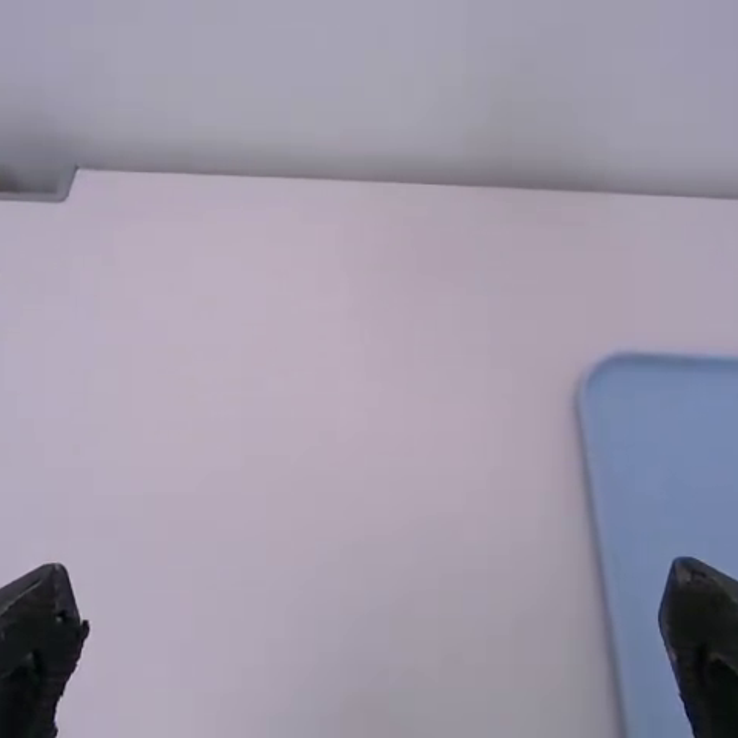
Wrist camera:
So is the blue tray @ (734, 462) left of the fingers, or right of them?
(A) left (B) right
B
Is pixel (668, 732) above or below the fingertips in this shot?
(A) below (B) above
A
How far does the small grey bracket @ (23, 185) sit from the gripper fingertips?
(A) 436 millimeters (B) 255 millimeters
A
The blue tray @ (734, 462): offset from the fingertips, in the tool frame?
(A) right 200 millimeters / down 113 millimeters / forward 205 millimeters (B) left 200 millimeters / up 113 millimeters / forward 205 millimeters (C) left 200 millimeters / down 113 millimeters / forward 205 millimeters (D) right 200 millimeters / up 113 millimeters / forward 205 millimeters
A
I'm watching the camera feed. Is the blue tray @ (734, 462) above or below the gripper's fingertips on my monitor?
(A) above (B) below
A
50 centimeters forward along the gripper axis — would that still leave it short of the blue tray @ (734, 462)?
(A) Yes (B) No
B
